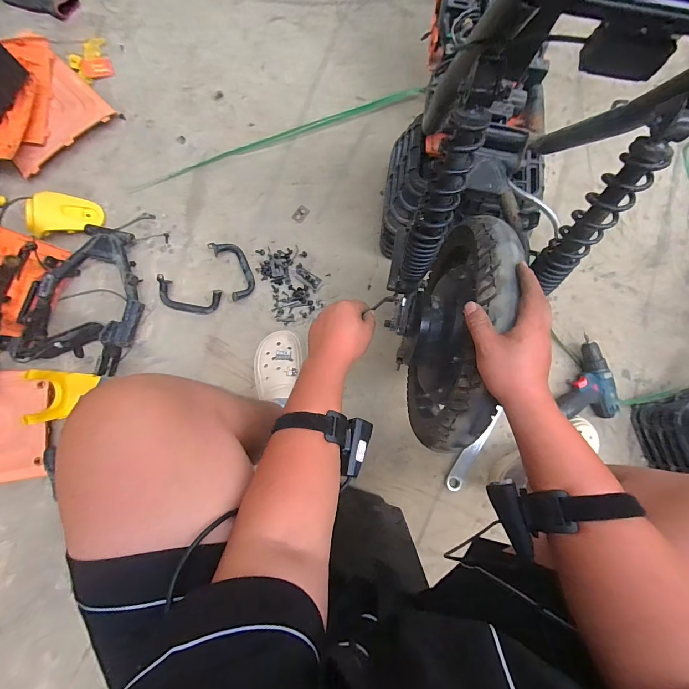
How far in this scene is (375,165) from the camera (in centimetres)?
89.3

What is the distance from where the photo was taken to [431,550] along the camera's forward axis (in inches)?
30.86

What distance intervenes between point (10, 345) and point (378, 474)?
0.857m

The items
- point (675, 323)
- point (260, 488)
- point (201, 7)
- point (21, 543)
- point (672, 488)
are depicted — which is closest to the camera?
point (260, 488)

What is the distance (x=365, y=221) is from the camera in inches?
34.92

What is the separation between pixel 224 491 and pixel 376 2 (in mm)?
1305

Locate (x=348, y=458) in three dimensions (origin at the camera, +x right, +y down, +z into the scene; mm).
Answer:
(4, 136, 408)

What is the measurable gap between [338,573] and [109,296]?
81.4 cm

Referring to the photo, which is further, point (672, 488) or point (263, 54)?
point (263, 54)

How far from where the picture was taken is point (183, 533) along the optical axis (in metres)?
0.290

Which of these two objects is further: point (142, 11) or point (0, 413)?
point (142, 11)

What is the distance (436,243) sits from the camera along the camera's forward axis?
0.474 m

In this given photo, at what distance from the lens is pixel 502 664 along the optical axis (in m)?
0.237

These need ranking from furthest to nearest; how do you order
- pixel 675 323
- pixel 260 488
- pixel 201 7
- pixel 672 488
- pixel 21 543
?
pixel 201 7 > pixel 675 323 > pixel 21 543 > pixel 672 488 > pixel 260 488

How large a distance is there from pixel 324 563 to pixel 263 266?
2.269 feet

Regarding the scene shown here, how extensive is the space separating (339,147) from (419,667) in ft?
3.252

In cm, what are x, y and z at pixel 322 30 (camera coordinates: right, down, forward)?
(-6.1, -87.2, 95.2)

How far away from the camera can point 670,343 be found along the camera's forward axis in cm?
86.5

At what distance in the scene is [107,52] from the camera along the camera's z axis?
93.1 cm

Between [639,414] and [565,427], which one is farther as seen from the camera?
[639,414]

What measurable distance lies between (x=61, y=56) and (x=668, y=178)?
1633mm

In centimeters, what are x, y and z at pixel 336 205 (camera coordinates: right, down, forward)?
(-2.1, -35.8, 88.4)

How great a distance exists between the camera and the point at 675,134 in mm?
327
